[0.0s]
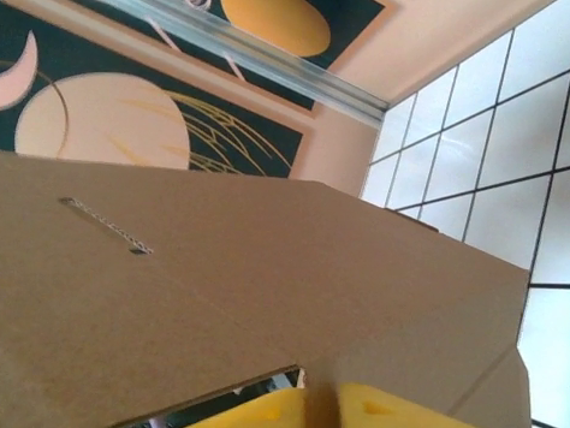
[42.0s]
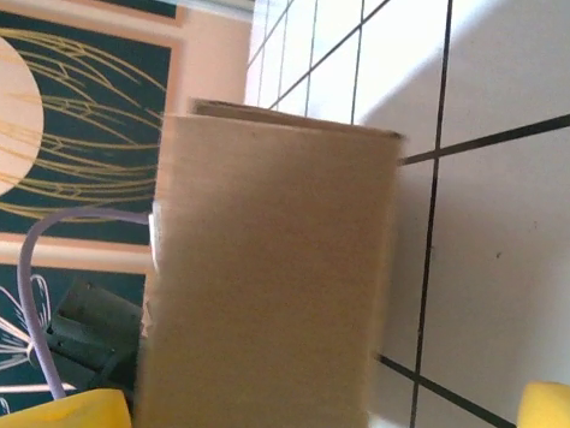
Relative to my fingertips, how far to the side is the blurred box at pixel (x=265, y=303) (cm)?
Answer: Left by 1.2 centimeters
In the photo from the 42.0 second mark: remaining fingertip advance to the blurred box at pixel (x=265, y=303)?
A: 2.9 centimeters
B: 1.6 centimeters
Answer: B
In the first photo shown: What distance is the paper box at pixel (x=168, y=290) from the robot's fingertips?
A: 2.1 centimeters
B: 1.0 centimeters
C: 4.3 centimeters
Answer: C
